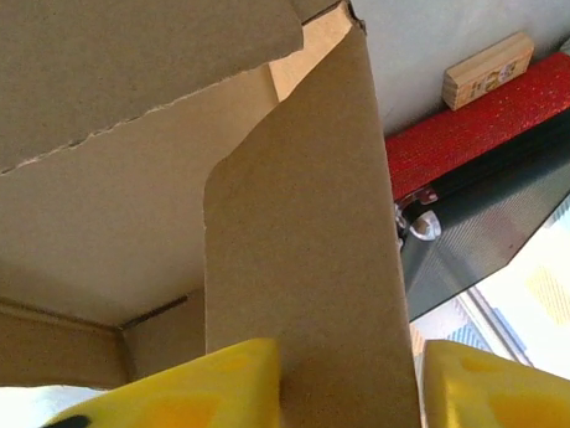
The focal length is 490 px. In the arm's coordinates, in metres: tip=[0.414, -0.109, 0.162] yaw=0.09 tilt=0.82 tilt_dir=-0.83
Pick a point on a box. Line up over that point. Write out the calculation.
Box: at (172, 135)
Going straight down, the gripper lands at: (314, 303)
Gap right in the picture ≈ -0.007 m
Gap up in the picture ≈ -0.072 m, after correcting for the viewing angle (in raw pixels, the point is above the landing spot)
Picture right, in the arm's axes = (cos(yaw), sin(yaw)) = (cos(0.09), sin(0.09)) = (0.996, 0.090)
Picture up, in the arm's axes = (-sin(yaw), cos(yaw)) = (-0.090, 0.996)
Move = gap right × picture right + gap up × picture up = -0.007 × (0.996, 0.090) + (-0.072) × (-0.090, 0.996) = (0.000, -0.072) m
Goal = tip + move = (0.414, -0.109) + (0.000, -0.072) = (0.414, -0.181) m
Distance to move = √(0.000² + (-0.072)²) = 0.072 m
Lined up to begin with (within 0.02 m)? 0.072 ≥ 0.02, so no
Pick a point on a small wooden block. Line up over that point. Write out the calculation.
Small wooden block: at (502, 61)
Going straight down, the gripper lands at: (314, 303)
Gap right in the picture ≈ 0.190 m
Gap up in the picture ≈ -0.134 m, after correcting for the viewing angle (in raw pixels, the point is above the landing spot)
Picture right, in the arm's axes = (cos(yaw), sin(yaw)) = (cos(0.09), sin(0.09)) = (0.996, 0.090)
Picture up, in the arm's axes = (-sin(yaw), cos(yaw)) = (-0.090, 0.996)
Move = gap right × picture right + gap up × picture up = 0.190 × (0.996, 0.090) + (-0.134) × (-0.090, 0.996) = (0.201, -0.116) m
Goal = tip + move = (0.414, -0.109) + (0.201, -0.116) = (0.615, -0.225) m
Distance to move = √(0.201² + (-0.116)²) = 0.232 m
Lined up to begin with (within 0.02 m)? 0.232 ≥ 0.02, so no
